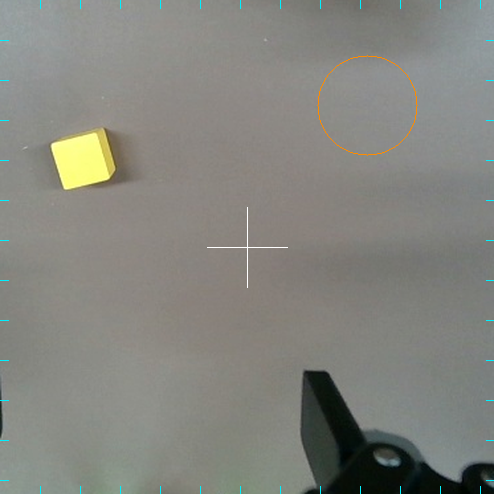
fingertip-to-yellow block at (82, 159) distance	37.6 centimeters
